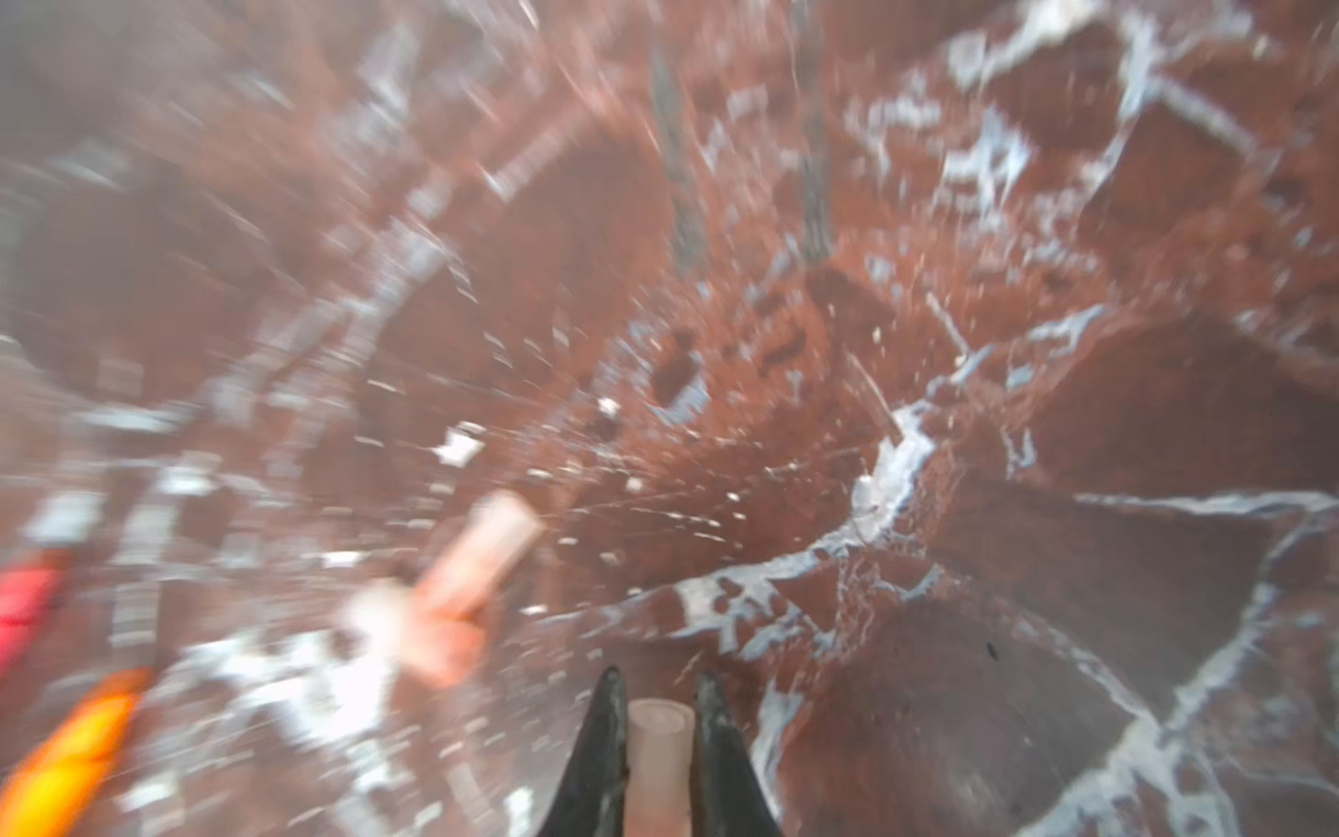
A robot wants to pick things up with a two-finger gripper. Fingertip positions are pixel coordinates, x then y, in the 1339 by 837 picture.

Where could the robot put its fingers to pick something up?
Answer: [[351, 559], [523, 656]]

